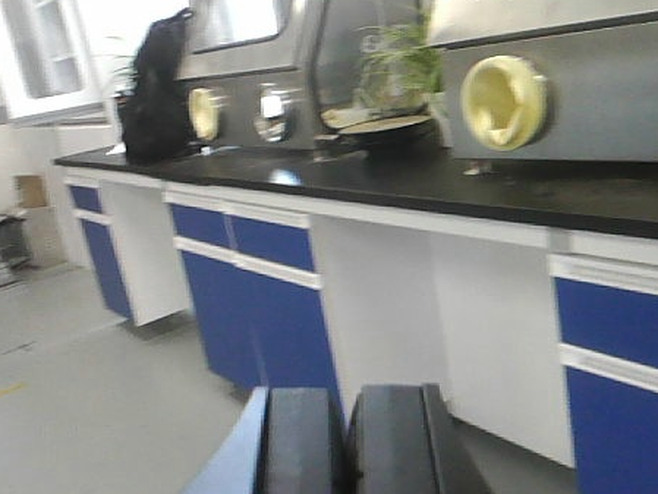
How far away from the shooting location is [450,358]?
187.8 cm

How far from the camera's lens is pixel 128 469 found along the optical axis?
2.008 meters

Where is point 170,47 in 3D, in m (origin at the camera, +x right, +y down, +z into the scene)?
(-0.482, -0.609, 2.238)

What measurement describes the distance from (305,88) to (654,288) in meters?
1.036

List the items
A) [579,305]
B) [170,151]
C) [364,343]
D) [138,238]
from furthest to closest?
[138,238]
[170,151]
[364,343]
[579,305]

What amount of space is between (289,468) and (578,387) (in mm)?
1075

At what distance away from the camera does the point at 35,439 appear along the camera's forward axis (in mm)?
2289

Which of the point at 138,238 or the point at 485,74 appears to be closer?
the point at 485,74

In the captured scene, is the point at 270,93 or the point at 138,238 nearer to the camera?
the point at 270,93

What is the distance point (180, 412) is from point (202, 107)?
3.107 ft

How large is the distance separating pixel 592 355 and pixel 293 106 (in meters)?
1.023

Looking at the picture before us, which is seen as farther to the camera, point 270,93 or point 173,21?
point 173,21

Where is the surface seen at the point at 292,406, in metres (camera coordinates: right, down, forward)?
(-0.006, 0.024, 0.110)

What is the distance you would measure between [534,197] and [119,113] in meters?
1.826

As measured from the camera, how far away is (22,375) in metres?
2.827

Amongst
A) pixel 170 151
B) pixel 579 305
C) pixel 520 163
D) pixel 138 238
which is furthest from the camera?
pixel 138 238

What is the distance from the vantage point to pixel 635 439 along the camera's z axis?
103.1cm

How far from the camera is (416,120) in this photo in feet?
5.362

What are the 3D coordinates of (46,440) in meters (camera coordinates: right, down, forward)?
(-0.871, 0.597, 2.265)

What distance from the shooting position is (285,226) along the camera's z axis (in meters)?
1.677

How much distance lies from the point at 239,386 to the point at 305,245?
29.97 inches

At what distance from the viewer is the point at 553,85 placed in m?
1.124

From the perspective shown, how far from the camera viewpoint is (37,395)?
262.3 centimetres
